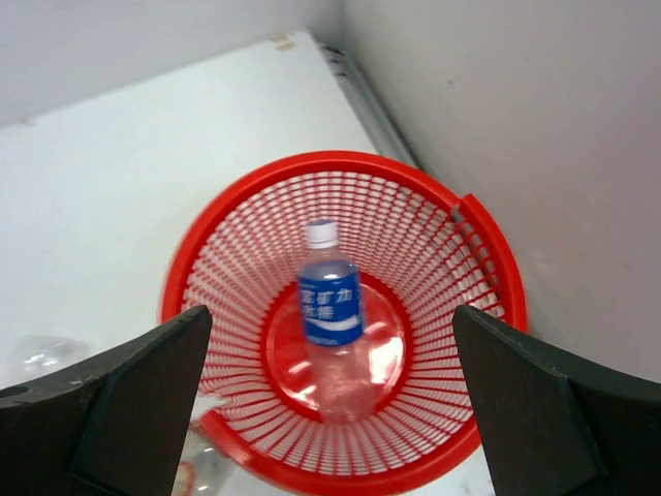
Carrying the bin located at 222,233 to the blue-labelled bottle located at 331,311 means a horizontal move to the right in the frame.
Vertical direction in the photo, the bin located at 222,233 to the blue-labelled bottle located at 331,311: down.
